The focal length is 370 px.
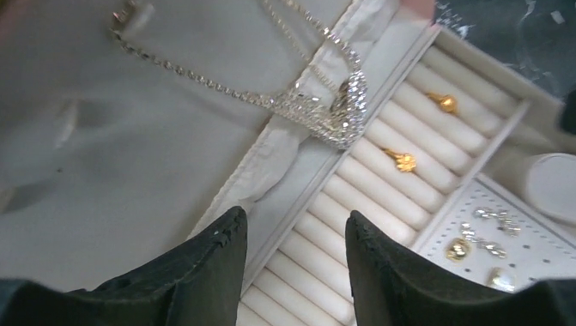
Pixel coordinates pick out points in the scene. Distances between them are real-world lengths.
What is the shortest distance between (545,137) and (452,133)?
0.157 ft

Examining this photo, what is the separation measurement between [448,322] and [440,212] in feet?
0.547

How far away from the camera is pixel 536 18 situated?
0.880 feet

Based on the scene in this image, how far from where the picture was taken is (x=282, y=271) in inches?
8.49

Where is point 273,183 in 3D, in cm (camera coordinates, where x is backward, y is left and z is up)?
(-18.1, 0.7, -1.0)

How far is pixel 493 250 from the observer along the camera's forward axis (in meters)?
0.191

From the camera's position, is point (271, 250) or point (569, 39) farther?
point (569, 39)

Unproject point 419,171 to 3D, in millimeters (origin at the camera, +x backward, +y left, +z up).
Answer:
(-208, -75, -5)

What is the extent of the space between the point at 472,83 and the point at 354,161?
0.080 metres

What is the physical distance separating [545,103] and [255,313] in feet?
0.645

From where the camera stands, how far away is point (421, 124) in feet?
0.689

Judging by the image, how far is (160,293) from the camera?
64mm

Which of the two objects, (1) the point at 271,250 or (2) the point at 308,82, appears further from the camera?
(1) the point at 271,250

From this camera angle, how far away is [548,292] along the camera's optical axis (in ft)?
0.105

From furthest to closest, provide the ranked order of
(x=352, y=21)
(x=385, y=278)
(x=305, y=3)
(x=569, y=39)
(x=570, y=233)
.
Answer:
1. (x=569, y=39)
2. (x=570, y=233)
3. (x=352, y=21)
4. (x=305, y=3)
5. (x=385, y=278)

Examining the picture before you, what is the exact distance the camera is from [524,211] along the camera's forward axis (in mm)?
190

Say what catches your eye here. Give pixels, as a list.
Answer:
- sparkling silver necklace [319, 109]

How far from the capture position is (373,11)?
0.555 feet
